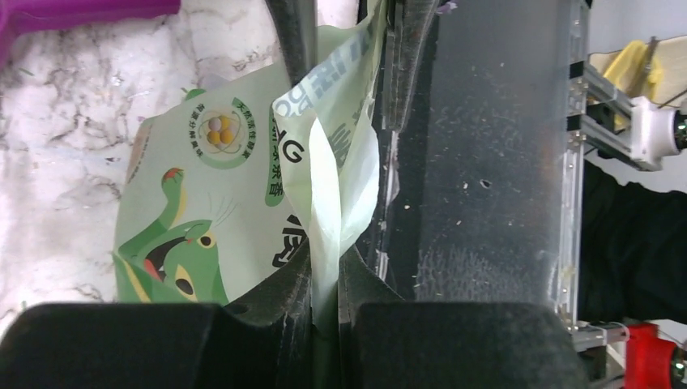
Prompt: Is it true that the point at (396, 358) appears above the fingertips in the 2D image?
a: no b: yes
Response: a

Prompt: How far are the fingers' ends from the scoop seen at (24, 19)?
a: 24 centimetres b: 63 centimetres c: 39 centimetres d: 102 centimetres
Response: a

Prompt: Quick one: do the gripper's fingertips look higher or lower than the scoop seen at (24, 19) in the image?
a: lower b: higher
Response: a

